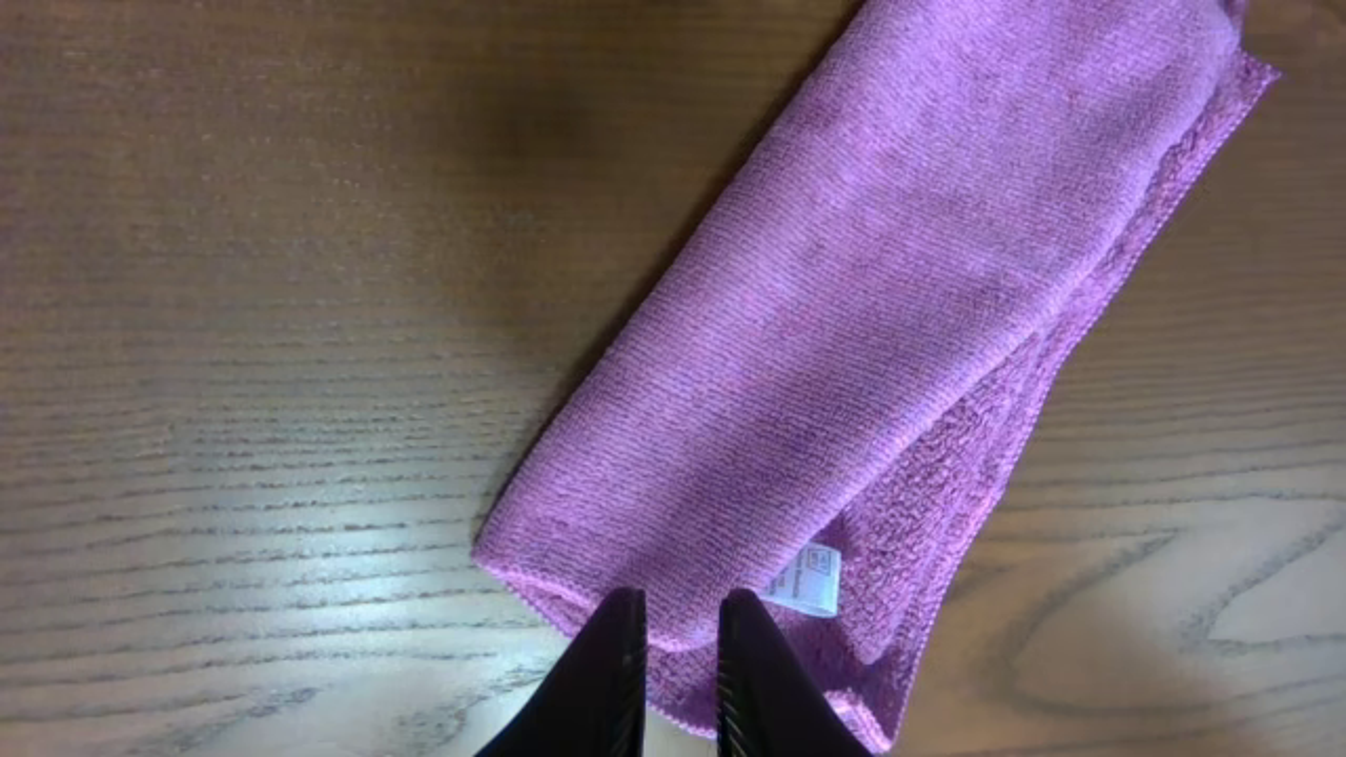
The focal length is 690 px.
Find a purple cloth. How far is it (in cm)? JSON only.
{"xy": [806, 402], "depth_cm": 19.4}
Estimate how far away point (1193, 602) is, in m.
0.272
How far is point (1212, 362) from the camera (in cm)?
25.5
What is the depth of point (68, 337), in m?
0.160
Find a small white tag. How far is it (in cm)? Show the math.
Position in the image: (802, 589)
Edges: (797, 609), (818, 545)
Apparent size = sqrt((818 - 797)**2 + (609 - 545)**2) = 67 px
True size ~ 1.9 cm
Distance from the camera = focal length * true size / apparent size = 690 * 1.9 / 67 = 19.6 cm
